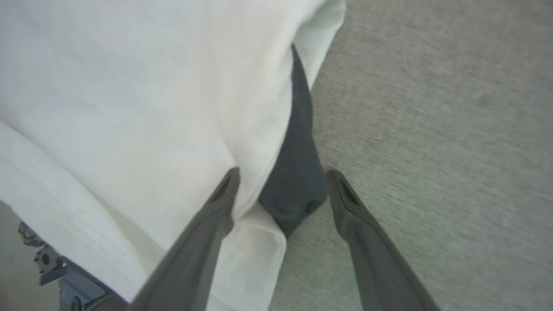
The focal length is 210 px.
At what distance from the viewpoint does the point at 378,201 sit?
0.309 ft

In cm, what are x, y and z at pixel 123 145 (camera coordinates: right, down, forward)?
(-9.1, -0.5, 12.5)

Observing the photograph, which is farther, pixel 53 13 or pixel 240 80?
pixel 53 13

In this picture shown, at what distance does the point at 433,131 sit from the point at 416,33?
42 millimetres

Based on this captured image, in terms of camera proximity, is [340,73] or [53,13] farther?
[53,13]

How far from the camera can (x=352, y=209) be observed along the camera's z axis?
0.261 ft

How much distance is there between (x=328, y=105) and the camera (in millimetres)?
96

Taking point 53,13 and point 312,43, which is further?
point 53,13

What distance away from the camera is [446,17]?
3.41 inches

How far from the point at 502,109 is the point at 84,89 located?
22.0 cm

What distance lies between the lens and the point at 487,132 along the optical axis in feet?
0.278

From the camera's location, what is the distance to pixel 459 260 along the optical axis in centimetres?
8.9

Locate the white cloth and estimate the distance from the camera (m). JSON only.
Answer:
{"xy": [130, 86], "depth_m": 0.121}

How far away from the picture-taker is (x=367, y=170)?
0.094 metres

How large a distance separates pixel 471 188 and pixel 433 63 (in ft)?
0.181

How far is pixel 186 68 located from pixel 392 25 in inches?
4.01

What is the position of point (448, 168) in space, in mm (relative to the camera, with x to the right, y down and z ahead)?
(73, 6, 88)

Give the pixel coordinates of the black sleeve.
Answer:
[298, 143]

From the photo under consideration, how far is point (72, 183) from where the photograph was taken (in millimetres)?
137
